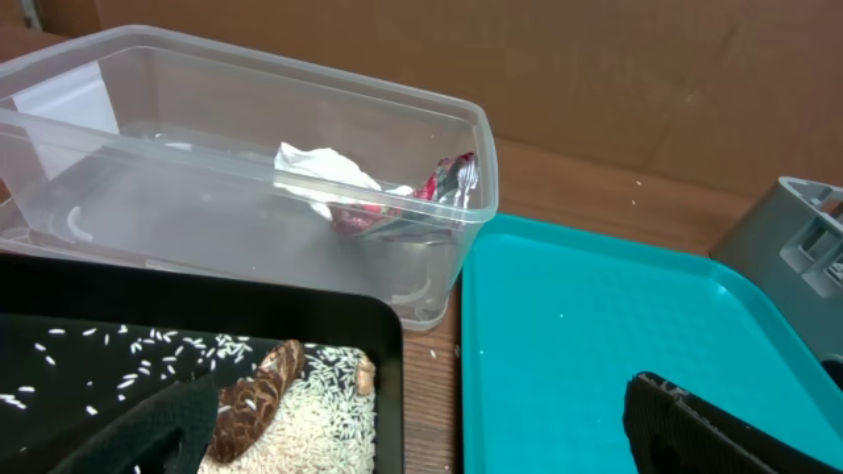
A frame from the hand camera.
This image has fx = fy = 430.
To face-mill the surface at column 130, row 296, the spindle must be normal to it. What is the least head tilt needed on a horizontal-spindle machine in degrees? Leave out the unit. 8
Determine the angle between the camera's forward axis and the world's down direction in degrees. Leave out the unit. 53
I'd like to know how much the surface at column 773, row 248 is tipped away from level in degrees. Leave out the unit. 86
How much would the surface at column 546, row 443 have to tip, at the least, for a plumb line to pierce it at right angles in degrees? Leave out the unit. 0
